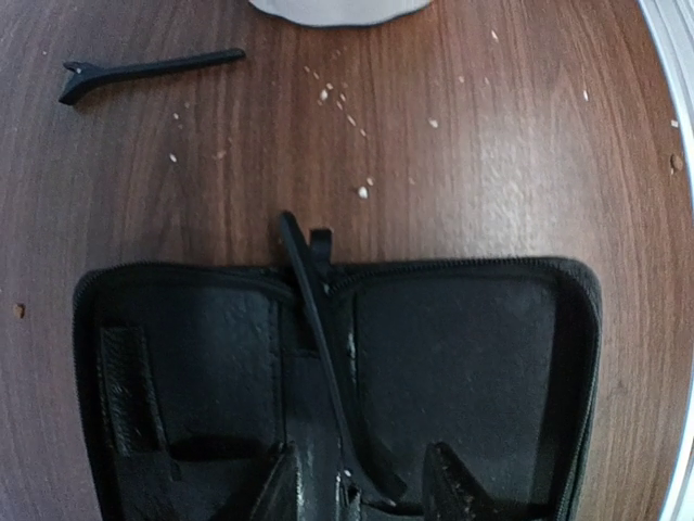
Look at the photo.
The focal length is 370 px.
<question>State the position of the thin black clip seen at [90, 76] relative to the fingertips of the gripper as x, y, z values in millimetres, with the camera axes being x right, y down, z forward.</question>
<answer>(-144, -158, 48)</answer>
